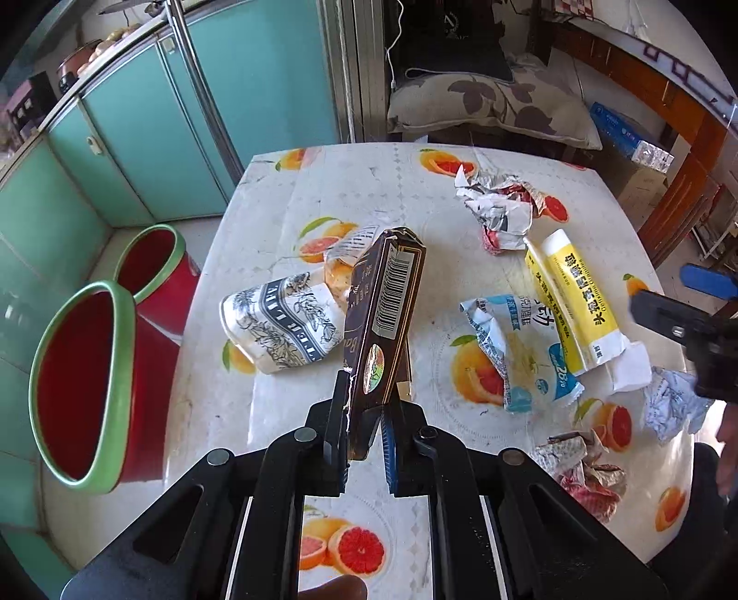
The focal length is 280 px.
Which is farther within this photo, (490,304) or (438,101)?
(438,101)

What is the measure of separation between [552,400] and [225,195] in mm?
976

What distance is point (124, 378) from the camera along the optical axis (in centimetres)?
16.4

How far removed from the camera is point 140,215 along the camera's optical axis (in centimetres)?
89.6

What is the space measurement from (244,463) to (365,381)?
4.9 cm

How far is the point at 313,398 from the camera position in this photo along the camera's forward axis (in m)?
0.19

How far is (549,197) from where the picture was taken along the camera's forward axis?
0.28 m

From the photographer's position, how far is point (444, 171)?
0.30 metres

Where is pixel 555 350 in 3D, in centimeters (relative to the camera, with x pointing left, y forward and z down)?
(-15.0, 18.3, 3.7)

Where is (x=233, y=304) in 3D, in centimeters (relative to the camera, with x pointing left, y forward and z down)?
(9.2, 18.6, 0.1)

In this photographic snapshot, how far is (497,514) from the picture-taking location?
0.05 meters

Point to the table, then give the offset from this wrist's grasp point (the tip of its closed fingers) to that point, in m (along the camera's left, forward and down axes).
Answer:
(434, 204), offset (-0.073, 0.142, -0.136)

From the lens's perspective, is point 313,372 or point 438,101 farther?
point 438,101

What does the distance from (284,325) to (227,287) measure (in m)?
0.10

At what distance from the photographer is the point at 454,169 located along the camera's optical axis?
11.82 inches

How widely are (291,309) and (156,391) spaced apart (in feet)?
0.58

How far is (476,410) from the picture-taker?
178 mm

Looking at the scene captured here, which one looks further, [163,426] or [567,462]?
[163,426]
